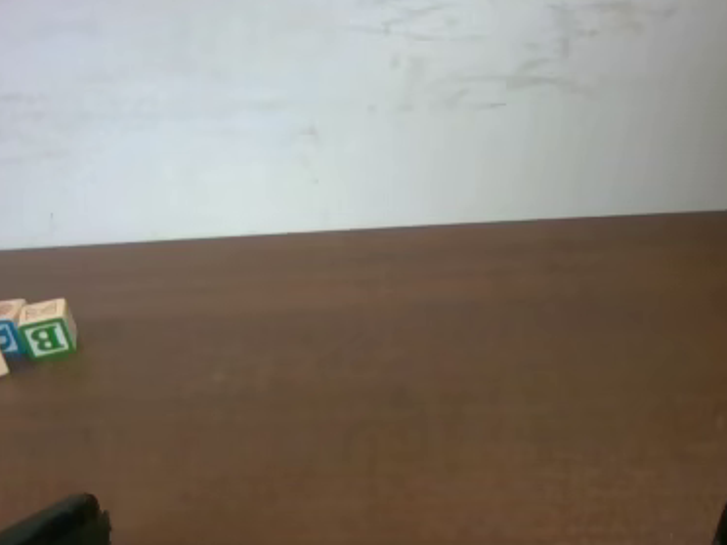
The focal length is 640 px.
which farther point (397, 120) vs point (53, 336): Point (397, 120).
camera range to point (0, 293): 57.7 cm.
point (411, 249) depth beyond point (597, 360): 17.7 cm.
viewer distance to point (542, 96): 56.5 cm.
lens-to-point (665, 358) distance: 40.2 cm.
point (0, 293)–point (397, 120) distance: 38.4 cm.
